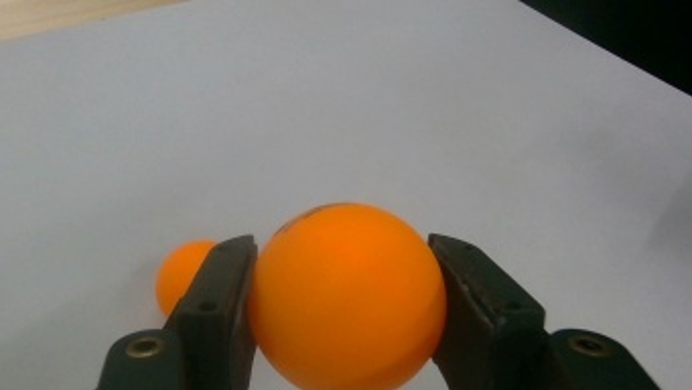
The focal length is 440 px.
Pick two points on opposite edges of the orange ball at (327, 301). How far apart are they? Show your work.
True size ≈ 3.4 cm
Edges: (250, 301), (445, 301)
Size in the image = 445 − 250 = 195 px
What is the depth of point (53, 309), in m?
0.195
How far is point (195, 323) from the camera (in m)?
0.066
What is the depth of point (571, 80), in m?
0.385
